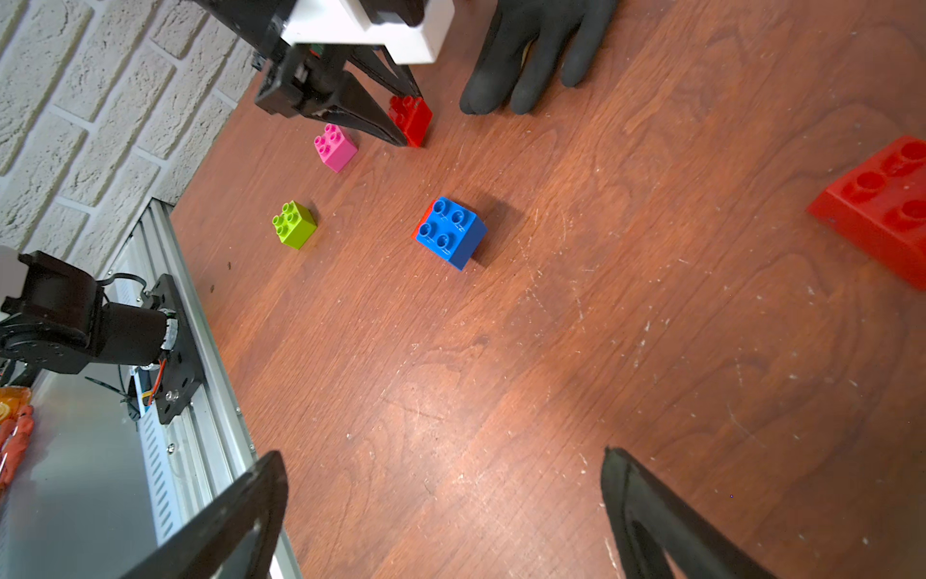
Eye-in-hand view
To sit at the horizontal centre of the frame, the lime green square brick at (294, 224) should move right.
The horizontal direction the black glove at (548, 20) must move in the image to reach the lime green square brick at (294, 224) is left.
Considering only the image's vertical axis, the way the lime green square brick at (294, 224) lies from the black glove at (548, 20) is down.
